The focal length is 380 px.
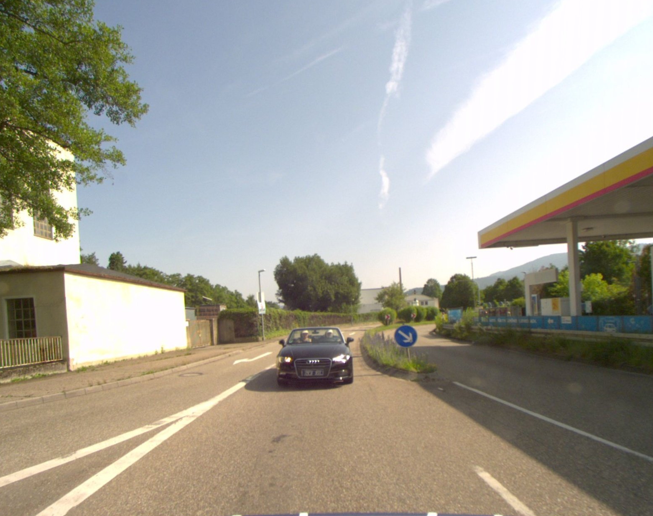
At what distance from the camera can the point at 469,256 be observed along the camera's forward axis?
64.5m

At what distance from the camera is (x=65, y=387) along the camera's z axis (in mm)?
9033

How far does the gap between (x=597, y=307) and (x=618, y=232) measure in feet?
57.2

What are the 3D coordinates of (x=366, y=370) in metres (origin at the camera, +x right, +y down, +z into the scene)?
(1.21, 3.49, 11.53)

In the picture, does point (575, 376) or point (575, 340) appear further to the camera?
point (575, 340)

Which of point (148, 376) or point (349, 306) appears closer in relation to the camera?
point (148, 376)

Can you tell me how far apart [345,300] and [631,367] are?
64.9 m

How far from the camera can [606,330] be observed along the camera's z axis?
12.3 m

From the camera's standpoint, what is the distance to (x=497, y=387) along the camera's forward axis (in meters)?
8.36

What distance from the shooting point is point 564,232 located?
703 inches

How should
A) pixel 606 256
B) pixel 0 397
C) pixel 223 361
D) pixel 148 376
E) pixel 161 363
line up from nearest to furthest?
1. pixel 0 397
2. pixel 148 376
3. pixel 161 363
4. pixel 223 361
5. pixel 606 256

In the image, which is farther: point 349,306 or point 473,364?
point 349,306

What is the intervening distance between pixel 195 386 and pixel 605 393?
30.0 ft

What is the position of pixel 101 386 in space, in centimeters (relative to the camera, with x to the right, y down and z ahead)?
(-568, 320, 885)

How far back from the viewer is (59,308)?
38.5 ft

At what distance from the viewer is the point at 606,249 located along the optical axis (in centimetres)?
4805

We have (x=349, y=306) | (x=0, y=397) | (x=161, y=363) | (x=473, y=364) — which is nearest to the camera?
(x=0, y=397)

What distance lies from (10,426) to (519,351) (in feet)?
51.2

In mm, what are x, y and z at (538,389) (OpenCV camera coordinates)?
(4418, 2768, 7922)

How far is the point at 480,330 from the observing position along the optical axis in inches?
775

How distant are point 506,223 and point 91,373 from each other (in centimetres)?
1713

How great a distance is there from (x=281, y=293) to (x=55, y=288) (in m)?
62.2

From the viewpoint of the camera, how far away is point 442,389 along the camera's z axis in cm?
797
